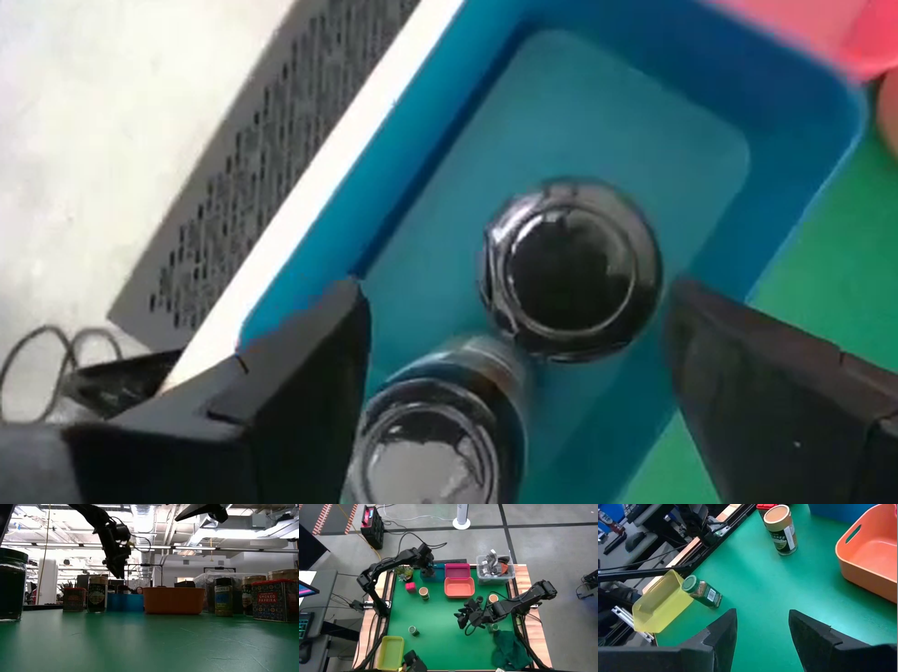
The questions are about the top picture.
Prompt: What's the remaining forward stroke to the dark round jar at pixel (569, 268)?
Response: I'd say 0.031 metres.

Prompt: Could you tell me how far to the left or right the dark round jar at pixel (569, 268) is from the fingers?
Response: About 0.016 metres right, I think.

Prompt: Lining up with the blue tray at pixel (671, 128) — what's the left/right and up/down move for the gripper?
Response: That's 0.078 metres right and 0.002 metres up.

Prompt: Along the direction of approach, how far does the blue tray at pixel (671, 128) lie ahead of the tips?
Response: 0.146 metres more.

